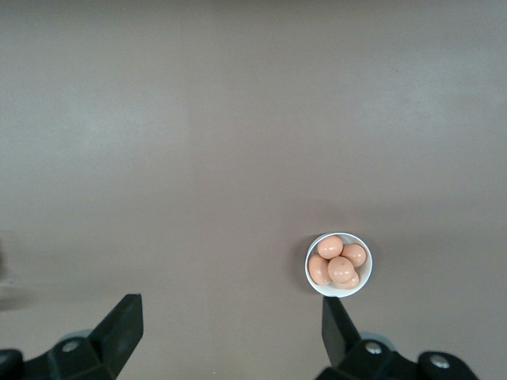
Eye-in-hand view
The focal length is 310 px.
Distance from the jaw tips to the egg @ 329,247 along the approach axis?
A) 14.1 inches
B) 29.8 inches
A)
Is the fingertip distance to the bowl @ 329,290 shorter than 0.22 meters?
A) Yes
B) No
B)
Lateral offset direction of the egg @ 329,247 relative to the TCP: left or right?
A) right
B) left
A)
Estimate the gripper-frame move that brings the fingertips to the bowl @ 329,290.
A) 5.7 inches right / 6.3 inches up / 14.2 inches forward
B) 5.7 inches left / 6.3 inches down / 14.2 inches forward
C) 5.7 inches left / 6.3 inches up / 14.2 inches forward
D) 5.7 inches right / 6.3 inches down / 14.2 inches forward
D)
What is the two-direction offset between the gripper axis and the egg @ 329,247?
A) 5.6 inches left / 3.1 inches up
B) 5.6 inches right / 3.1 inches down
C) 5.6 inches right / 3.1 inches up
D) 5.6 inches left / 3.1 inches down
B)
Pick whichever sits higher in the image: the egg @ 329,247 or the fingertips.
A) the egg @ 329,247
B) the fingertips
A)
